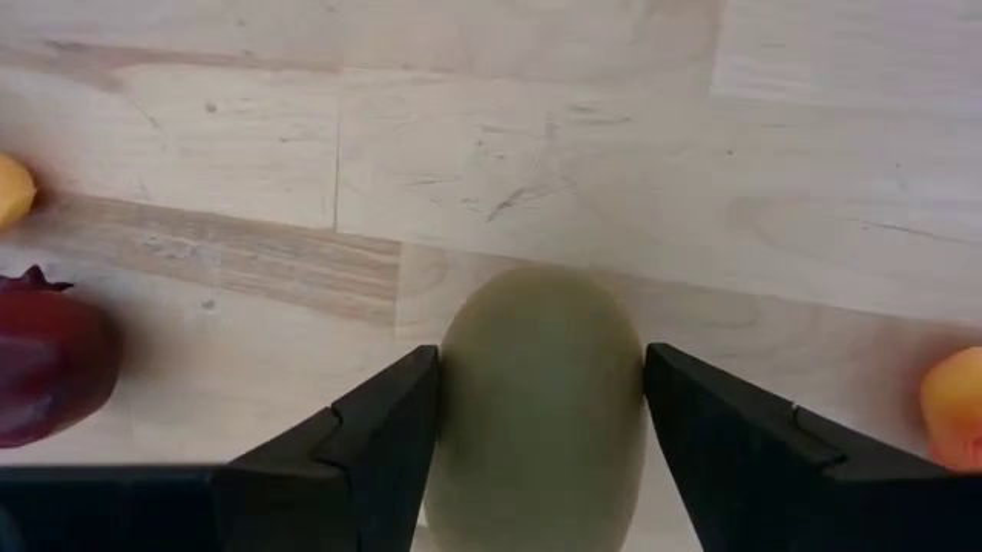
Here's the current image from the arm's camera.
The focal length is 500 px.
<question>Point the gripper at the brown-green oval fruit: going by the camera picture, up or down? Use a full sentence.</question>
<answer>In my own camera frame, to point at the brown-green oval fruit I have to go down.</answer>
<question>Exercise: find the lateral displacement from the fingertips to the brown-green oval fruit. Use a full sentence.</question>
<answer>The left/right displacement of the brown-green oval fruit relative to the tool tip is 0.1 centimetres to the left.</answer>
